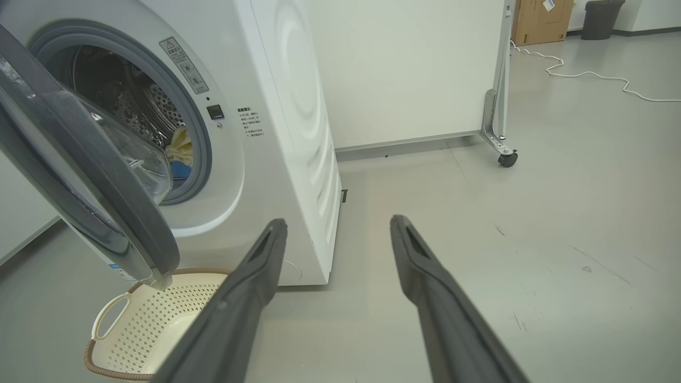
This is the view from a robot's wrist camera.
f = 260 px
Where along the depth axis is the caster at column 506, row 158, counting from the camera? In millimeters, please.
Answer: 924 mm
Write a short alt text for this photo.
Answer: A gripper reaches out over a grey floor beside an open front-loading white appliance with fabric inside.
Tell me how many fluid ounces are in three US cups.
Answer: Three US cups hold 24 US fluid ounces.
What distance separates the bin at column 599, row 18 from the camera? In millimeters, please.
Answer: 2245 mm
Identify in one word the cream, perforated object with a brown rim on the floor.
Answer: Basket
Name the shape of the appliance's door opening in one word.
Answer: Round
